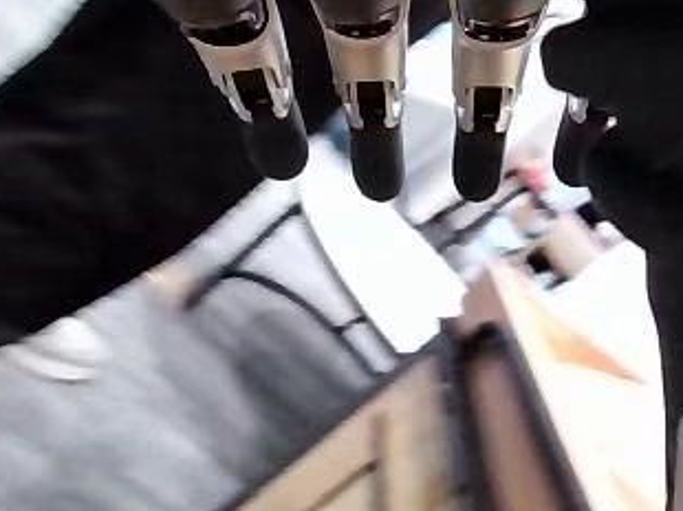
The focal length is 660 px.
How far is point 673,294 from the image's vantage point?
0.06 metres

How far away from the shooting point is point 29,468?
87.8 centimetres

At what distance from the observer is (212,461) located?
1.09 meters

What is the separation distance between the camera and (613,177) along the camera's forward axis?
65mm

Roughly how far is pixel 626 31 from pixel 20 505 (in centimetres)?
93.1

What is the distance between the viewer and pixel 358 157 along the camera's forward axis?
0.628 feet

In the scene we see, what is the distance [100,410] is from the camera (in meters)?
1.02

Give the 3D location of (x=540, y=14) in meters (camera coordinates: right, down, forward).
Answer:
(0.040, -0.048, 0.138)

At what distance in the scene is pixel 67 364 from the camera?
1.04 metres

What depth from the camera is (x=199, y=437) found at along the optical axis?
1116 mm

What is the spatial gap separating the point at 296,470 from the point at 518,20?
2.085ft

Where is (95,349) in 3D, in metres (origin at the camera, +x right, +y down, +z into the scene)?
(-0.378, 0.152, 1.106)

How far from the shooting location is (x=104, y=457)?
3.175 ft

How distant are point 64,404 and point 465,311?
0.67 metres

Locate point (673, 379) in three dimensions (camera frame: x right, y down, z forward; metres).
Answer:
(0.037, 0.014, 0.069)
